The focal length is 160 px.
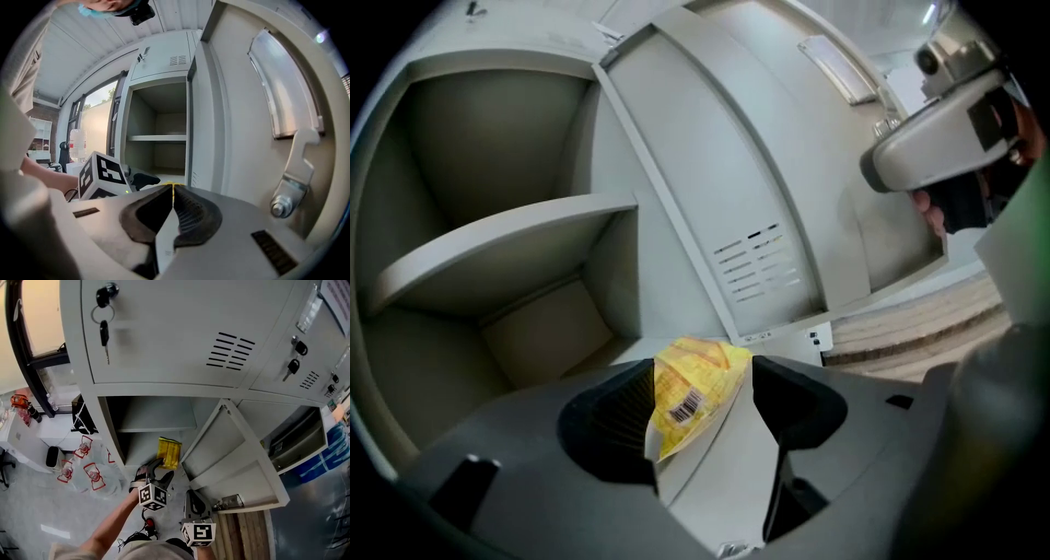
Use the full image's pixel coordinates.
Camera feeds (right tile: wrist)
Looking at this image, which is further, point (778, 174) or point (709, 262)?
point (709, 262)

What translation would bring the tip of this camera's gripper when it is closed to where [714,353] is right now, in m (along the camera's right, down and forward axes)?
(0.004, 0.010, 0.025)

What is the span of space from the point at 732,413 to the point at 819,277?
0.468ft

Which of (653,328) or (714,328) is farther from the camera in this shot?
(653,328)

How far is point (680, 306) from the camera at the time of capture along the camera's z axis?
21.7 cm

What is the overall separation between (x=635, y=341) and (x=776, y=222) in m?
0.332

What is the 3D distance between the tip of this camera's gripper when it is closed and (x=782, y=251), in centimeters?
10.2

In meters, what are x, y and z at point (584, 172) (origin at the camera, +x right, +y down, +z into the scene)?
(-0.199, -0.180, 0.218)

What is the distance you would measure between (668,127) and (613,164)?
9.8 centimetres

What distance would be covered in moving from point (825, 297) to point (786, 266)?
0.147 ft

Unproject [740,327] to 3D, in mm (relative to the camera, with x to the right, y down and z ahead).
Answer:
(43, 51, 170)

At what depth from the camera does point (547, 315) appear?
312 millimetres

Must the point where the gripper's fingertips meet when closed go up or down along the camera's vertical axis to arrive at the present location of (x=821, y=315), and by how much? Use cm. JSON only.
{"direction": "up", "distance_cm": 2.1}

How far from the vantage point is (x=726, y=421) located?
11.9 cm

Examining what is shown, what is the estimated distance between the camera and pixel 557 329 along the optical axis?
32.0 cm

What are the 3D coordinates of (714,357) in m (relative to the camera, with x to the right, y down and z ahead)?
(0.011, 0.067, 0.130)

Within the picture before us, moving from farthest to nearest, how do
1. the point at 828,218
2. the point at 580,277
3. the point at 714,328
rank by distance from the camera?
the point at 580,277, the point at 714,328, the point at 828,218

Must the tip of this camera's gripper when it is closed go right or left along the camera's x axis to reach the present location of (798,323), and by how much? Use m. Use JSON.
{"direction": "right", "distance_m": 0.080}

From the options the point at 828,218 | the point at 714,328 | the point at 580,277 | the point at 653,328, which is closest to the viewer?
the point at 828,218

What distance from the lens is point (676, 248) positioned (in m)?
0.180

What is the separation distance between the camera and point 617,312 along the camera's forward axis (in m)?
0.340

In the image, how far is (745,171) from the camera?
12.1cm

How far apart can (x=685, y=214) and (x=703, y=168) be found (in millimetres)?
46

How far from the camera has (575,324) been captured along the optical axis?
0.357 m

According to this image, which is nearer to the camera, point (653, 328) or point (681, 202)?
point (681, 202)

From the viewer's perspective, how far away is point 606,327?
0.422 m

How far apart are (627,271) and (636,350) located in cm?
14.7
